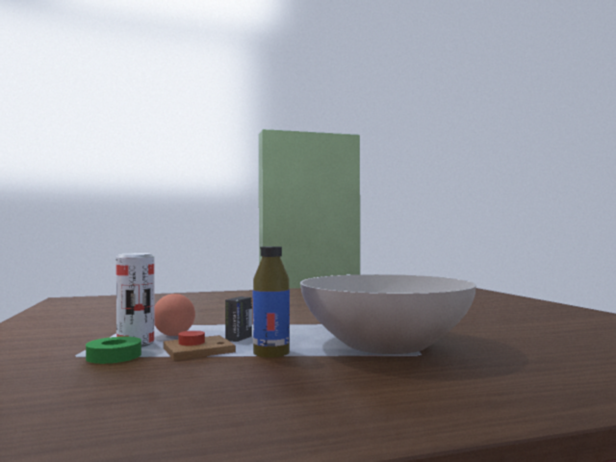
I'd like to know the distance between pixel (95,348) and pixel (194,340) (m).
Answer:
0.12
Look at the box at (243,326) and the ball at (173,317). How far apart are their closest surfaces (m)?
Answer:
0.06
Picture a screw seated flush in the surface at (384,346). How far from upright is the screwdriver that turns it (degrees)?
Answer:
39
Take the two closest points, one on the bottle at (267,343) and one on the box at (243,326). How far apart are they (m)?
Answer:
0.06
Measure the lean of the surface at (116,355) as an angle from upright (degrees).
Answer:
0
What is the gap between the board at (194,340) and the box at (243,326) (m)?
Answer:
0.01
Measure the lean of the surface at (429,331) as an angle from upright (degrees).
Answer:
42
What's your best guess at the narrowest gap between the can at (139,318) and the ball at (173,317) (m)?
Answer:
0.01
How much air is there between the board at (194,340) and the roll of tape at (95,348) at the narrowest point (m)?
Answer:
0.03
